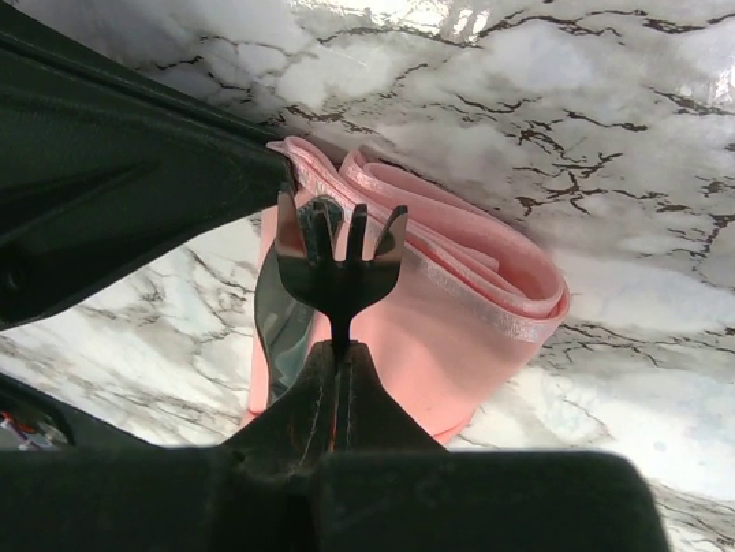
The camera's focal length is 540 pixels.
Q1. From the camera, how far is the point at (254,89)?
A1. about 14.2 cm

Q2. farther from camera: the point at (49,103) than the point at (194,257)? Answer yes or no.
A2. no

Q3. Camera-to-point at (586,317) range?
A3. about 15.0 cm

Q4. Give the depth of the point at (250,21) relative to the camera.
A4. about 12.8 cm

